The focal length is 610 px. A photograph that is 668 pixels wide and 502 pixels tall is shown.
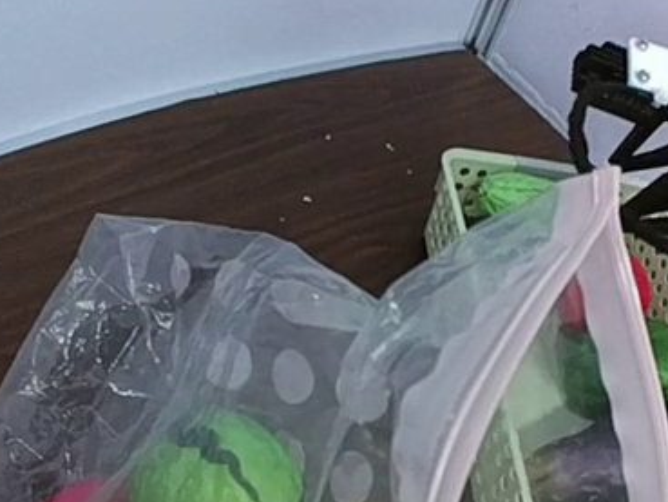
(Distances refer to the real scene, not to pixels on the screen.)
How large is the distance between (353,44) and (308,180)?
9.23 inches

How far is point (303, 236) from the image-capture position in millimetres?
477

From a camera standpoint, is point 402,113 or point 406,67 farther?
point 406,67

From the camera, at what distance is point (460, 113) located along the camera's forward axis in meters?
0.635

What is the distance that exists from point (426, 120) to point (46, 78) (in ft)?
1.220

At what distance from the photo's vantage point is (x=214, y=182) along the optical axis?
0.498 m

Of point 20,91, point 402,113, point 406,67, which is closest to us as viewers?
point 20,91

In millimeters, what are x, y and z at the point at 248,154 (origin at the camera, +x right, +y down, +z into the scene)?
(-75, -84, 527)

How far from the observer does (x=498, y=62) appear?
752 millimetres

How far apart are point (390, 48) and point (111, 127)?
1.141ft

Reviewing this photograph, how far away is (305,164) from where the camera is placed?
53.2cm

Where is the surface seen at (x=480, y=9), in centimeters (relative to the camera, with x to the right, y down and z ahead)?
(18.1, -31.4, 73.1)

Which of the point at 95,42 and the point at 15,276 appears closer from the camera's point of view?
the point at 15,276

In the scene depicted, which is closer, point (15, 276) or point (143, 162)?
point (15, 276)

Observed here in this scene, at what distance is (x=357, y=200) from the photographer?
1.686 feet

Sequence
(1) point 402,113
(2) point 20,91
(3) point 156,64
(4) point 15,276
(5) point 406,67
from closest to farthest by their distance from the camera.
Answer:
(4) point 15,276 → (2) point 20,91 → (3) point 156,64 → (1) point 402,113 → (5) point 406,67

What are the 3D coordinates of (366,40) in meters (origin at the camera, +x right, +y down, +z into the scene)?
(0.033, -0.242, 0.675)

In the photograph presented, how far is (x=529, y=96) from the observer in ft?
2.345

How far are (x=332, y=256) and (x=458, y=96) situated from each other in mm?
292

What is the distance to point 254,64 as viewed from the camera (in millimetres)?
617

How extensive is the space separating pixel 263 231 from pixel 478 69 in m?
0.382

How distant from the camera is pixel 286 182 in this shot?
1.685ft

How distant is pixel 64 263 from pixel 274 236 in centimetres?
16.2
